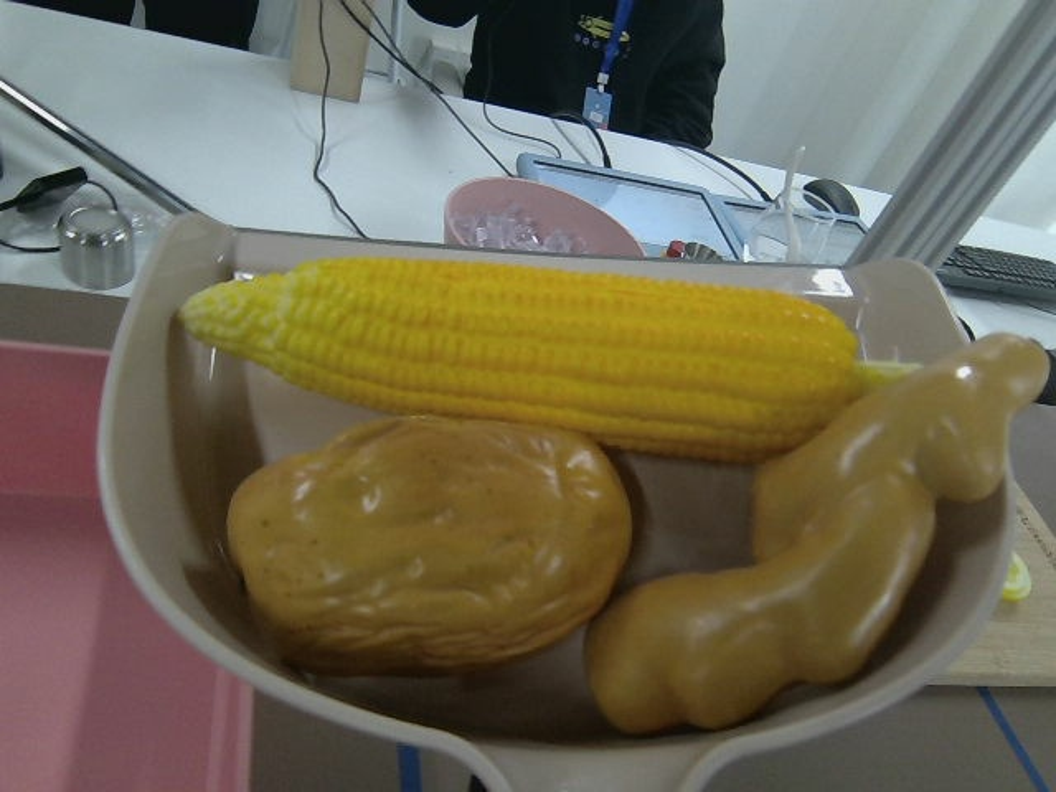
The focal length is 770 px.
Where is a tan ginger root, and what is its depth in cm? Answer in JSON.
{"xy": [695, 650], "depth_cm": 14.8}
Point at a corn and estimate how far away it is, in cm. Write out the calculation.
Position in the image: (647, 363)
Edges: (179, 317), (862, 387)
Span in pixels = sqrt((862 - 179)^2 + (387 - 317)^2) = 687 px
Physical span: about 16.5 cm
Depth = focal length * physical span / span in pixels = 770 * 16.5 / 687 = 18.5 cm
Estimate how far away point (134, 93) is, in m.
0.903
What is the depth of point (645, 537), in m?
0.193
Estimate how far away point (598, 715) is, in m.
0.180
